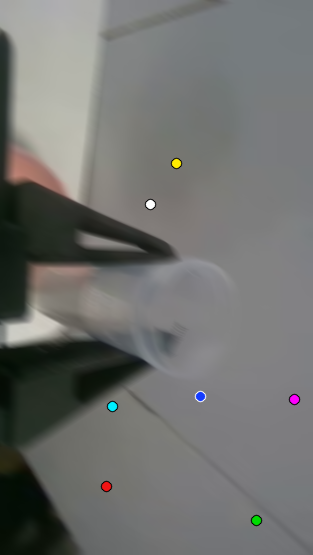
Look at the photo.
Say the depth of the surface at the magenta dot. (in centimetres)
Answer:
About 22.1cm
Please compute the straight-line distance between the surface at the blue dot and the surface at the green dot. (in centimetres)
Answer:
About 11.7cm
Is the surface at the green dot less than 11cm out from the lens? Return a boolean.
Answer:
False
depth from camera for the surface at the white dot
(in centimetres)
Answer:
About 29.9cm
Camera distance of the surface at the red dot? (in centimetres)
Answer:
About 42.1cm
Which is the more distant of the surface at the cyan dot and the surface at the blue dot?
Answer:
The surface at the cyan dot
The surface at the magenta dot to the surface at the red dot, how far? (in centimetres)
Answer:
About 35.0cm
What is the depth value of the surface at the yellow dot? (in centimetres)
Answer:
About 27.1cm
